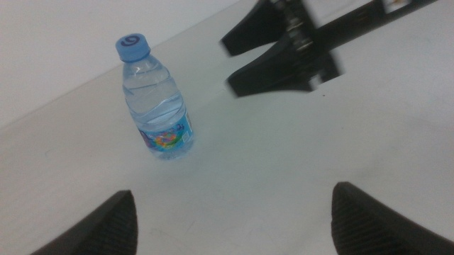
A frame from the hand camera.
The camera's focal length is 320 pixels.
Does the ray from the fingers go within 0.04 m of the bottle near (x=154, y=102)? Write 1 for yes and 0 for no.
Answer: 0
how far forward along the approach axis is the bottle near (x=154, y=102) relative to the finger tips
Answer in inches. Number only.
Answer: 9.6
